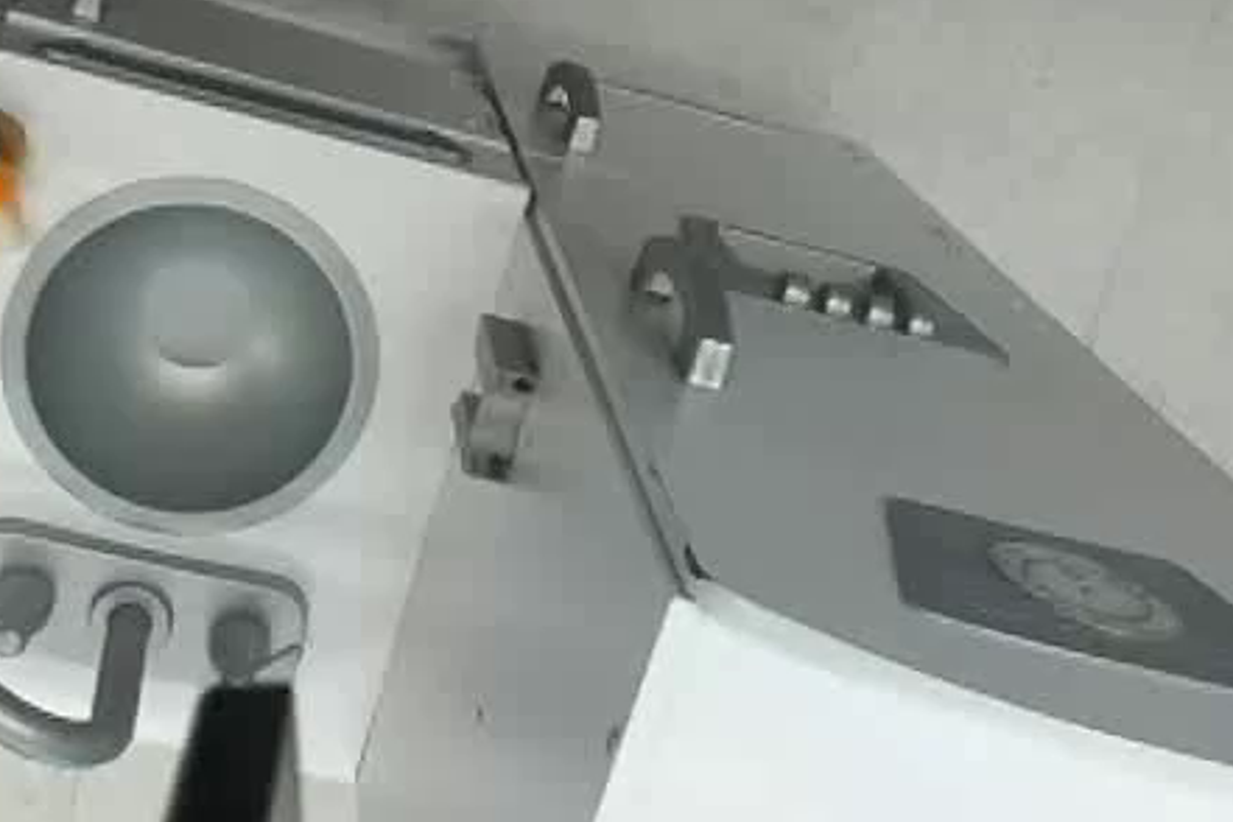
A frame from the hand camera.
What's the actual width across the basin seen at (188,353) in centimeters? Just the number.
15.4
